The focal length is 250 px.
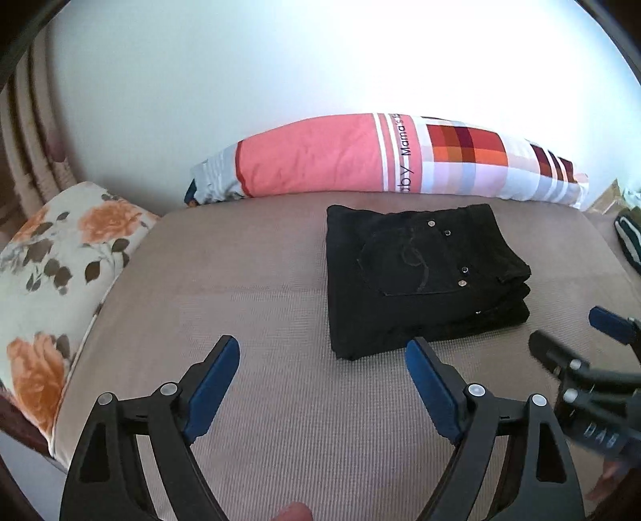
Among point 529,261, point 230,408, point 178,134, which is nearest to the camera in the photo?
point 230,408

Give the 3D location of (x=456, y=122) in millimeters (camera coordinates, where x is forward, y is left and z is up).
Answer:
(377, -273, 298)

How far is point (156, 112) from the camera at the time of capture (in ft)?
1.399

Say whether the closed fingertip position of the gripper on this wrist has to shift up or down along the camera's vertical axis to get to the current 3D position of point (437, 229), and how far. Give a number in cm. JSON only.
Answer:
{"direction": "up", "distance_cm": 9.2}

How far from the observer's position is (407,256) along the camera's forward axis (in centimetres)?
30.6

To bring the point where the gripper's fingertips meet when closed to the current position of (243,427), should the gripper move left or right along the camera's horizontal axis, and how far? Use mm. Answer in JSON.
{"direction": "left", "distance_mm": 78}

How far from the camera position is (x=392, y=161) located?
1.343 ft

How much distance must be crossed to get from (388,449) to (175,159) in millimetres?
731

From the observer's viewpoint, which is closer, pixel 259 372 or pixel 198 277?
pixel 259 372

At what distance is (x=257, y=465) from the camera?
173mm

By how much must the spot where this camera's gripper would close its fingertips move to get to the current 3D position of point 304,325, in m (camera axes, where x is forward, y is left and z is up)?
(0.151, 0.020, -0.029)

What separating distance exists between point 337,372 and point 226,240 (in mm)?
308

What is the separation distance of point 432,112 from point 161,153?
2.220 ft

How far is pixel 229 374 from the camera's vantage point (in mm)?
95

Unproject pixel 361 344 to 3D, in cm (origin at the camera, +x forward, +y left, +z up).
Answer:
(23.5, -3.9, -7.3)

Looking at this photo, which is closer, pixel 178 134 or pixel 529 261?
pixel 529 261

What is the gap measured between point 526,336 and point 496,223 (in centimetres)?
16.7

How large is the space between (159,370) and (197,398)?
0.851 feet

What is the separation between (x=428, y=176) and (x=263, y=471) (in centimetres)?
50.9

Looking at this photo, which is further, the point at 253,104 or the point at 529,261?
the point at 253,104

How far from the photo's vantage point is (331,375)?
23.6 cm

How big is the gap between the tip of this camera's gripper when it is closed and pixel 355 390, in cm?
12.8

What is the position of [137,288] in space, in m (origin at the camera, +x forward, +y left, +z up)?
(0.360, 0.337, -0.033)

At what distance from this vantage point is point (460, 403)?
64 mm

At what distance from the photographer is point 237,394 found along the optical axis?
22.8cm

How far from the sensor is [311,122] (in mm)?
434

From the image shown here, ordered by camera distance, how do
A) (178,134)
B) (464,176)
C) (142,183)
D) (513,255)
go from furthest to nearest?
(142,183), (178,134), (464,176), (513,255)
